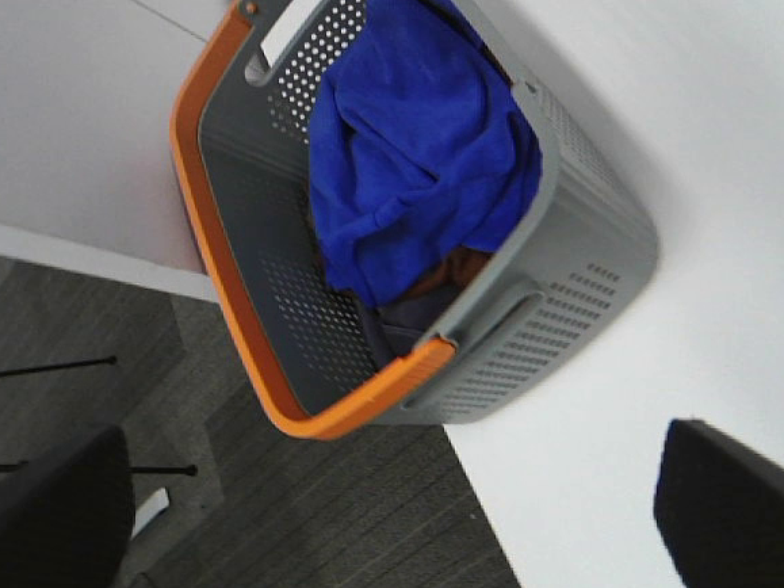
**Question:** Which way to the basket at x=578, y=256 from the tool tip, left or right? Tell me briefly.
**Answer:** The basket at x=578, y=256 is positioned to the gripper's right.

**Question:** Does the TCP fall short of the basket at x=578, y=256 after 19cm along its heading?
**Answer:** Yes.

